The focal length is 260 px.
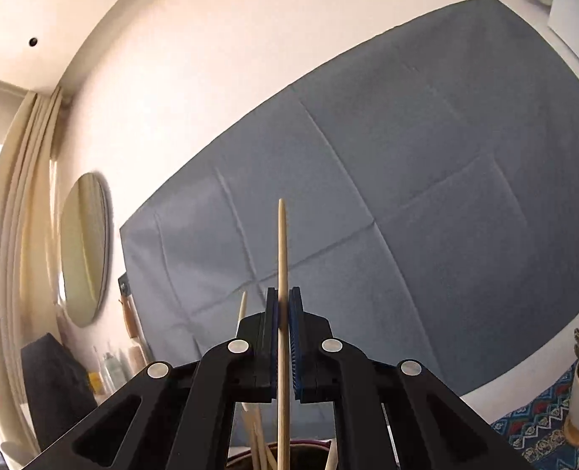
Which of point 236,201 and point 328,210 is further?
point 236,201

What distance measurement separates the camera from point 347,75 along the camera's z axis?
0.386 m

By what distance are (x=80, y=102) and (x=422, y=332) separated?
72.30 inches

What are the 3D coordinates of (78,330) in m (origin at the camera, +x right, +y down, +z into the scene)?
(-0.836, 0.389, 0.722)

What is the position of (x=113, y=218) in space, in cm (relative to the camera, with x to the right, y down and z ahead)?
(-52.3, -4.9, 64.2)

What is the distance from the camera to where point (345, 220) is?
368 millimetres

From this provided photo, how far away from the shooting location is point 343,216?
0.370m

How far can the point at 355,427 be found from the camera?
45mm

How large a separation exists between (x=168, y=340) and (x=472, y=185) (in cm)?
64.2

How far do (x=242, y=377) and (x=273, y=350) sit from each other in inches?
0.61

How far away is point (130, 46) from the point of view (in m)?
0.811

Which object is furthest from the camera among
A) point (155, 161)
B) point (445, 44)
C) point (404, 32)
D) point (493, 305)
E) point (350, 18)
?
point (155, 161)

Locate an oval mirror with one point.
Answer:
(85, 245)

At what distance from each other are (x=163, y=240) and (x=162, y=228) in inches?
1.15

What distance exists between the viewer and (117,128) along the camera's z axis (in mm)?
704

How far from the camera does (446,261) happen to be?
0.302m

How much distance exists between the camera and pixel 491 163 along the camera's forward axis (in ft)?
0.923

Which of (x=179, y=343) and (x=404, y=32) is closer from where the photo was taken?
(x=404, y=32)
